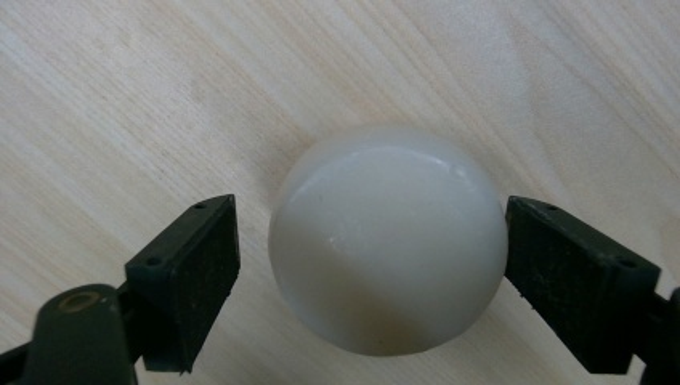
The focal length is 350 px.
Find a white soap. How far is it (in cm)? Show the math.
Location: (388, 231)
Endpoints: (270, 241), (505, 241)
Apparent size = 505 - 270 = 235 px
Actual size ≈ 5.6 cm
Distance from the camera = focal length × actual size / apparent size = 350 × 5.6 / 235 = 8.3 cm
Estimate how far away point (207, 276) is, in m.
0.077
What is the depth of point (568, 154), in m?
0.122
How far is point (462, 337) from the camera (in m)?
0.148
